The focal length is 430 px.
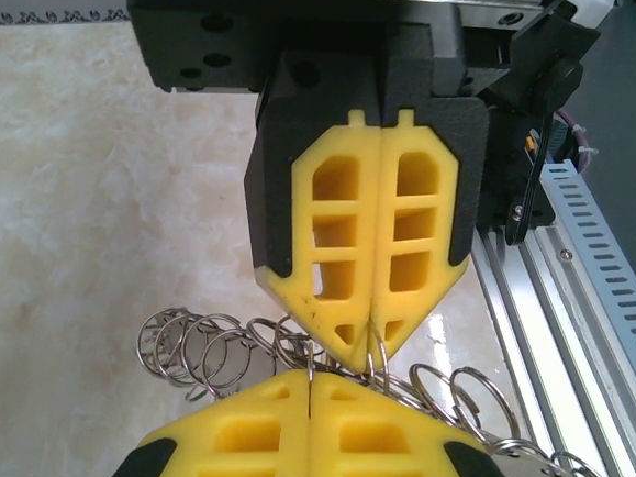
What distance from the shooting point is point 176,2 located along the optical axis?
8.0cm

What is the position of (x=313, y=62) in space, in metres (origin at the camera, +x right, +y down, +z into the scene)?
(-0.001, -0.037, 0.090)

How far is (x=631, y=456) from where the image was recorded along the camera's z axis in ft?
0.94

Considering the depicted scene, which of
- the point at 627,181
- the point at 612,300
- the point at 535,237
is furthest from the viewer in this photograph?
the point at 627,181

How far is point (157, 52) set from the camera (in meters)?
0.10

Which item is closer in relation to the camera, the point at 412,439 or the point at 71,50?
the point at 412,439

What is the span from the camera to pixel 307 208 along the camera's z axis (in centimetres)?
9.4

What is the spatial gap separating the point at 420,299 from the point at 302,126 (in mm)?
51

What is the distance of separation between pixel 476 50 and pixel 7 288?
0.37 metres

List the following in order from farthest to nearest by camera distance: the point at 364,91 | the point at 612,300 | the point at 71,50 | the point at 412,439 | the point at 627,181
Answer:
the point at 71,50, the point at 627,181, the point at 612,300, the point at 364,91, the point at 412,439

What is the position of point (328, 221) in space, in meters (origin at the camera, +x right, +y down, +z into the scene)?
(0.002, -0.004, 0.100)

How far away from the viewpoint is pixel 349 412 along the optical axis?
2.88 inches

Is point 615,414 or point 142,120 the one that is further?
point 142,120

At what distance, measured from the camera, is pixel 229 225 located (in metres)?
0.37

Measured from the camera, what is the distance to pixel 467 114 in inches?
3.82

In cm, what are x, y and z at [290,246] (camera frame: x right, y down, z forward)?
(-0.6, 0.2, 9.5)

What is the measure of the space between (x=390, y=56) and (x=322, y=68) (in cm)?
1.4

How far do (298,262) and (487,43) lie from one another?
0.09 m

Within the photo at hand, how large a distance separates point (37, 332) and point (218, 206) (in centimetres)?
17.0

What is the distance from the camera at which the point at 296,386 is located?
0.08 meters

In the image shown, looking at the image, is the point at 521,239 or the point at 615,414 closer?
the point at 615,414

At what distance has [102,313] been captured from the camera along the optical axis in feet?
1.06

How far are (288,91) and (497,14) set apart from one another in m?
0.06
